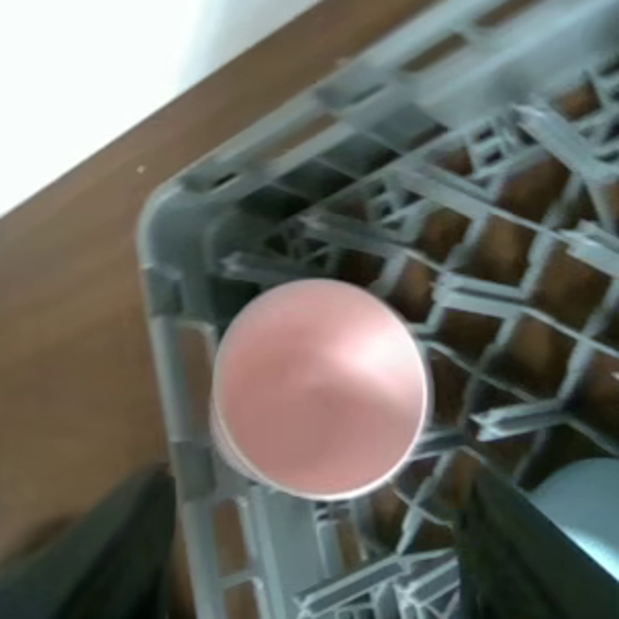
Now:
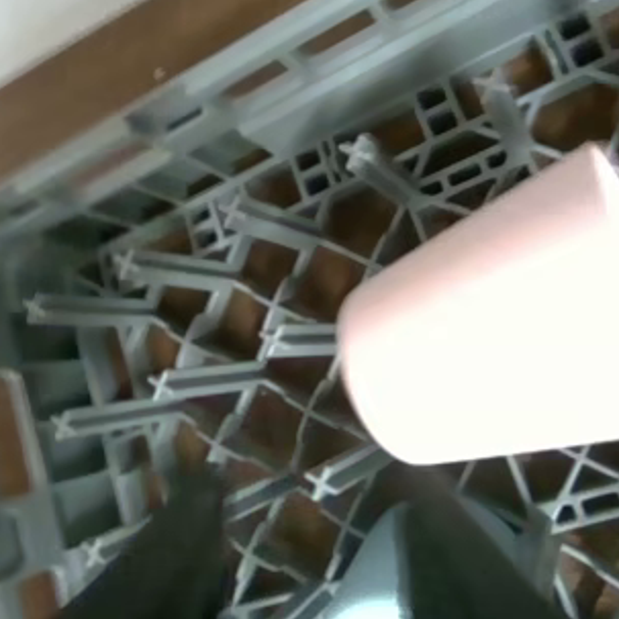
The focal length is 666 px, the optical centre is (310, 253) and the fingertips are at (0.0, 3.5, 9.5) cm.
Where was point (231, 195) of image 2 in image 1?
[408, 169]
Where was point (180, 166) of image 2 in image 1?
[361, 141]
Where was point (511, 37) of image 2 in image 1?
out of view
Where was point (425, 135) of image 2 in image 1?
[603, 103]
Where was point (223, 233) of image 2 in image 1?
[400, 204]
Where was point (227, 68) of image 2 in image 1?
[409, 42]
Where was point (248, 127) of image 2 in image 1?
[426, 100]
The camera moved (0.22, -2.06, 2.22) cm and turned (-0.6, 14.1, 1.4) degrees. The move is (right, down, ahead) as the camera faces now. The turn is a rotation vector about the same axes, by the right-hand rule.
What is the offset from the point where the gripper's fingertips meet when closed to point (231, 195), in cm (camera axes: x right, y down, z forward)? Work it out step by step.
Same point in image 1: (408, 169)
Lens distortion: small
Corrected for the turn = (408, 169) rotated by (0.6, -14.1, -1.4) degrees = (241, 162)
Disparity in y = 162 − 195 = -33 px
Pixels from centre = 162 − 253 = -91 px
Depth = (focal length × move down − pixels from centre × move ahead) / disparity = (666 × (-2.06) − (-91) × 2.22) / (-33) = (-1371.96 − (-202.02)) / (-33) = -1169.94 / (-33) = 35.5 cm
Right of the camera = (x − centre x) × depth / focal length = (231 − 310) × 35.5 / 666 = -4.2 cm
Down from the camera = (y − centre y) × depth / focal length = (195 − 253) × 35.5 / 666 = -3.1 cm
From the fingertips = (right, down, depth) − fingertips = (-4.2, -3.1, 35.5) − (0.0, 3.5, 9.5) = (-4.2, -6.6, 26.0) cm
Would closing now pinch that exact spot? no
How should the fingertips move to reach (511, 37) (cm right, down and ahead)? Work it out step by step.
Same point in image 1: out of view, so can't triangulate
Estimated depth ≈ 29.4 cm
Right of the camera = (x − centre x) × depth / focal length = (511 − 310) × 29.4 / 666 = 8.9 cm
Down from the camera = (y − centre y) × depth / focal length = (37 − 253) × 29.4 / 666 = -9.5 cm
From the fingertips = (right, down, depth) − fingertips = (8.9, -9.5, 29.4) − (0.0, 3.5, 9.5) = (8.9, -13.0, 19.9) cm
Would closing now pinch that exact spot? no
